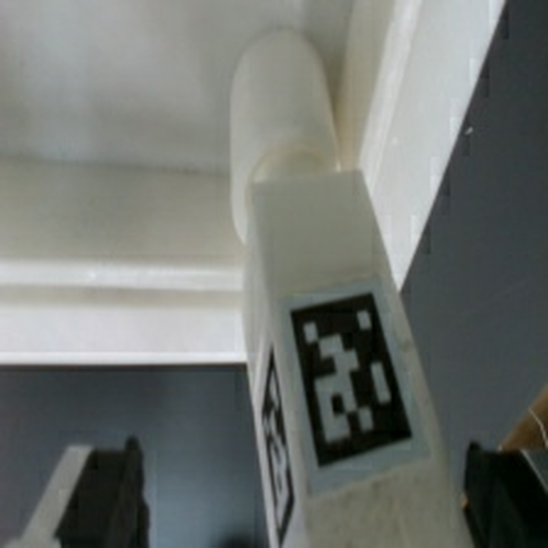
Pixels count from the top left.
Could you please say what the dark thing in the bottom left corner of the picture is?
It appears to be one of the gripper's fingers, with a dark tip.
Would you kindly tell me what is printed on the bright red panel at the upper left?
The panel at the upper left is actually white rather than red, and I see no printing on it.
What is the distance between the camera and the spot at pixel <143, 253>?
approximately 0.127m
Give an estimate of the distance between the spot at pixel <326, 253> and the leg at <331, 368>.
approximately 0.017m
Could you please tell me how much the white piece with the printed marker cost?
Sorry, the photo can't tell me that.
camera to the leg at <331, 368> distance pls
approximately 0.082m
